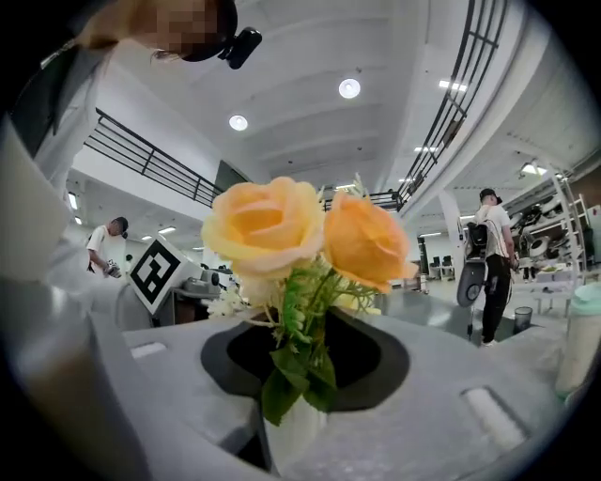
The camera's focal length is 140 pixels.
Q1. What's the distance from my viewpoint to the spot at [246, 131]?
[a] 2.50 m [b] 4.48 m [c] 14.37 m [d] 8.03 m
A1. b

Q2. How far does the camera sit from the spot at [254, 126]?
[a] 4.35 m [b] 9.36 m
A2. a

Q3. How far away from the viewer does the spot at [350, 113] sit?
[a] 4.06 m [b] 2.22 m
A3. a

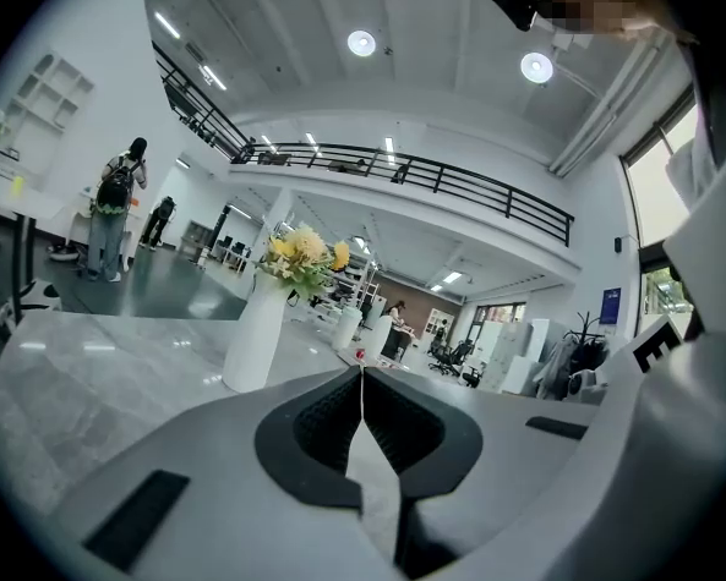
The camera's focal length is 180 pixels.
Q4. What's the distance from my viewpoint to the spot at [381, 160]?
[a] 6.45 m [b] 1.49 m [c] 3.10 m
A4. c

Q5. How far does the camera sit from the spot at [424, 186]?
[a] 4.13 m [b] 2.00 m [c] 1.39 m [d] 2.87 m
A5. d

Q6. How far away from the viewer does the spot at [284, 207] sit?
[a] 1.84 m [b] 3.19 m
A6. b

